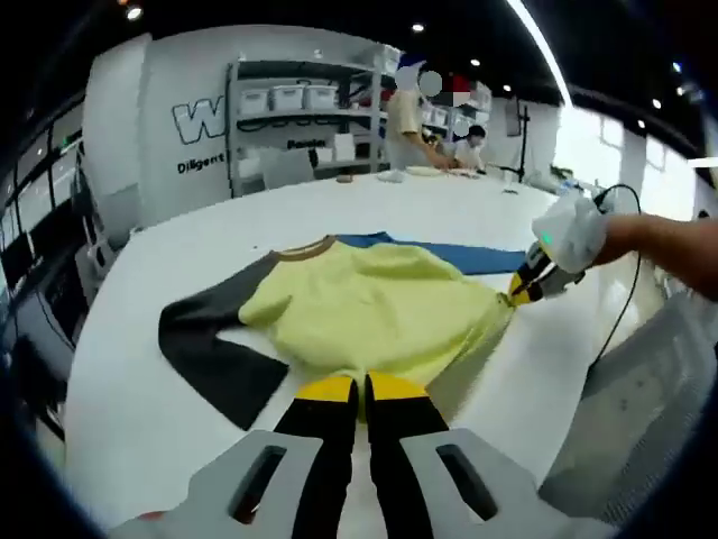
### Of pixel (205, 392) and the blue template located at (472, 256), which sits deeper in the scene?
the blue template located at (472, 256)

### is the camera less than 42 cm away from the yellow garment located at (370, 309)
yes

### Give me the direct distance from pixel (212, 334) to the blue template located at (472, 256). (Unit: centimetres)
46.7 cm

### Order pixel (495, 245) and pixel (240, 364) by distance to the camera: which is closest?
pixel (240, 364)

